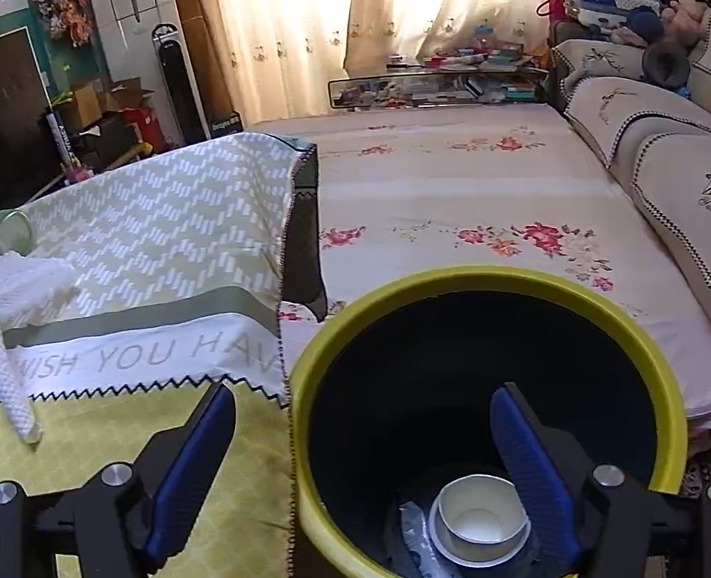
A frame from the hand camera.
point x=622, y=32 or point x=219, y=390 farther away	point x=622, y=32
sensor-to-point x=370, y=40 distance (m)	2.34
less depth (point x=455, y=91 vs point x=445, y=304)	point x=445, y=304
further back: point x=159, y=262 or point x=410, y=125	point x=410, y=125
